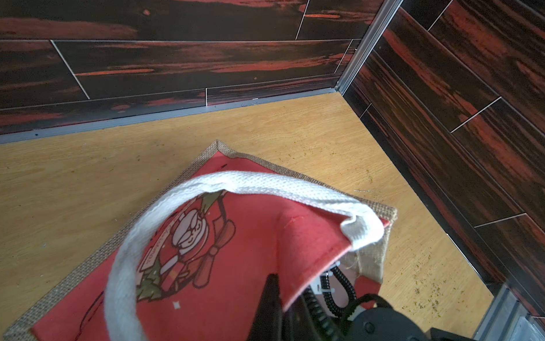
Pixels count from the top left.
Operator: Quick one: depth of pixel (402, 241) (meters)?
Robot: 0.470
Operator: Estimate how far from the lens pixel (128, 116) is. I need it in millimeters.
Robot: 443
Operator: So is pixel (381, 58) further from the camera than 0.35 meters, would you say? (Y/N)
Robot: Y
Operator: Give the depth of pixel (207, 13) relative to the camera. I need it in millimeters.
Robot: 353
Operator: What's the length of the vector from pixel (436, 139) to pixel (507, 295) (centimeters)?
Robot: 41.2
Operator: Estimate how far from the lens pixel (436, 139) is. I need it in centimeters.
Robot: 52.1
